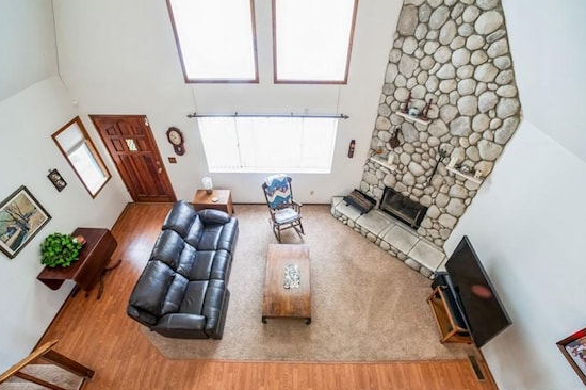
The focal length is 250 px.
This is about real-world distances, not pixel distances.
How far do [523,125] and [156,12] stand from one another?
4.90 m

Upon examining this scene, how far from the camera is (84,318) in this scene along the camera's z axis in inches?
154

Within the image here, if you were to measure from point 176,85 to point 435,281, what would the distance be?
5237 millimetres

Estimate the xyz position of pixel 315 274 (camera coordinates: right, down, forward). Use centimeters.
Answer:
(41, 143, 446)

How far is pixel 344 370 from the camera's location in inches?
132

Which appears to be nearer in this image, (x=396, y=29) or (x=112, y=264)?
(x=396, y=29)

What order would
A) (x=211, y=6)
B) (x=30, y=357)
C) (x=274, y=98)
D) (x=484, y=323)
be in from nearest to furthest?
1. (x=30, y=357)
2. (x=484, y=323)
3. (x=211, y=6)
4. (x=274, y=98)

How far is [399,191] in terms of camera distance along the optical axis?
4753mm

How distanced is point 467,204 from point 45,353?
585 cm

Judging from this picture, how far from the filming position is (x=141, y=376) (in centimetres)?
331

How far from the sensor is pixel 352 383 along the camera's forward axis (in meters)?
3.25

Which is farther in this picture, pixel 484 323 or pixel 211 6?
pixel 211 6

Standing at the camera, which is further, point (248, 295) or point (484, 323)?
point (248, 295)

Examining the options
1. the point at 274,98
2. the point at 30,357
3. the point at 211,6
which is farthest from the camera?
the point at 274,98

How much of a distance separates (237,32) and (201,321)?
4.11 meters

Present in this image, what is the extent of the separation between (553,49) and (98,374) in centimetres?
619

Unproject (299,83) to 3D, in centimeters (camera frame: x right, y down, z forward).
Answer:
(11, -179, 415)

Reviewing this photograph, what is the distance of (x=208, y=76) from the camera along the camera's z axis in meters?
4.15

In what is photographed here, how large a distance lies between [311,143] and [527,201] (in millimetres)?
3312

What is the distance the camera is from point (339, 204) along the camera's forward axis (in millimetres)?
5497

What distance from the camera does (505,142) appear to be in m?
3.17

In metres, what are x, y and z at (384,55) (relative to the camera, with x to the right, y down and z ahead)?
(1.37, -2.08, 3.88)

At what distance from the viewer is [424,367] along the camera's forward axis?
339 centimetres
